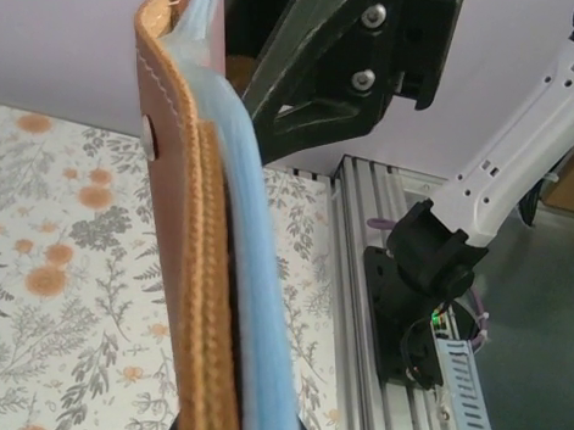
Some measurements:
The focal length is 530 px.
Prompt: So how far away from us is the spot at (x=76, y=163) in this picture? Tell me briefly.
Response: 67.6 cm.

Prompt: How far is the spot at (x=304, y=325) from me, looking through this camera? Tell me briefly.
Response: The spot at (x=304, y=325) sits about 58.8 cm away.

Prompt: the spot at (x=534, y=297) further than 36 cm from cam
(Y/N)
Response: Y

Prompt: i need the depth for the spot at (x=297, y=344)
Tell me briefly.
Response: Approximately 56.5 cm.

